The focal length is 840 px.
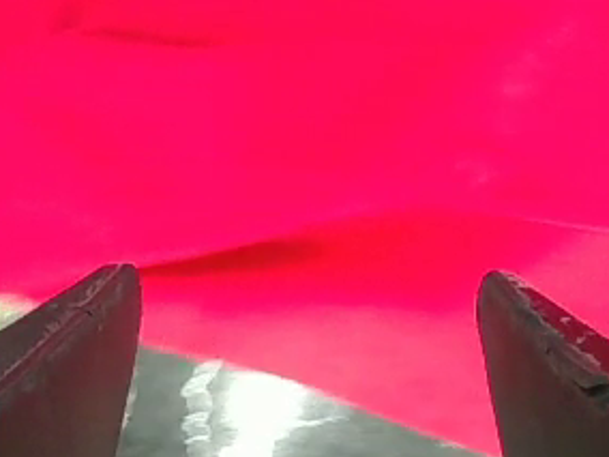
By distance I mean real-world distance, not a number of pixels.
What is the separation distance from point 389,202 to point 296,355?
0.05 m

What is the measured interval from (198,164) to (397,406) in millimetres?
96

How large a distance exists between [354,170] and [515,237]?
5.1 cm

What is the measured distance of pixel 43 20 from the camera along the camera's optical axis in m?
0.22

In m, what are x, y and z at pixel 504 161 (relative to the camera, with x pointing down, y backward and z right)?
(-0.019, -0.236, 0.057)

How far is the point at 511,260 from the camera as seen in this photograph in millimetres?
245

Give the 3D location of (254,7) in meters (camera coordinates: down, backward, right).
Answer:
(-0.060, -0.224, -0.014)

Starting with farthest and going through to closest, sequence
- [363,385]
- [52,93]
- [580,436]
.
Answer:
[363,385] > [52,93] > [580,436]

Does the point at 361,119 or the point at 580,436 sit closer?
the point at 580,436

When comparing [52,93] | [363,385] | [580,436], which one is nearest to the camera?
[580,436]

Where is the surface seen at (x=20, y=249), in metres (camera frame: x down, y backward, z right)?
(0.006, -0.235, -0.079)

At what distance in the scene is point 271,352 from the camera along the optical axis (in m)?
0.25

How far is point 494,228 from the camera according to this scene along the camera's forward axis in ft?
0.80

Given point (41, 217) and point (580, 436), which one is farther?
point (41, 217)

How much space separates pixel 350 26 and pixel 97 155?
3.07 inches

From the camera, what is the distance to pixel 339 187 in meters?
0.24

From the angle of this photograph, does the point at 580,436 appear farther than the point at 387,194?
No

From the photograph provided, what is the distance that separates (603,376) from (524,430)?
30 millimetres

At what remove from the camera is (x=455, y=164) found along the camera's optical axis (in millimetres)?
236

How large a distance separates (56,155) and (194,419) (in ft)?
0.29

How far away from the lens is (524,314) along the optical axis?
12.7 centimetres

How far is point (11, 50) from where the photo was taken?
223 mm

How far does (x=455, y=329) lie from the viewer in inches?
9.81
